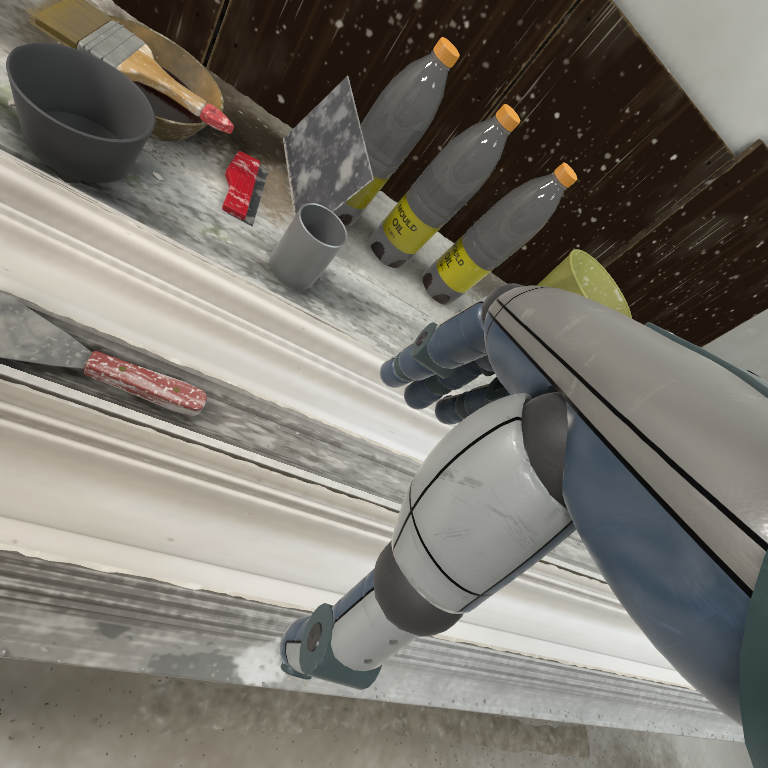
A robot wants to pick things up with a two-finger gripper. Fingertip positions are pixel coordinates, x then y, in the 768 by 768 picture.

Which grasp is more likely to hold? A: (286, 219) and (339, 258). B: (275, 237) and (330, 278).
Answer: A

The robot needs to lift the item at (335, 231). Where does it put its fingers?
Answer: [[286, 218], [339, 260]]

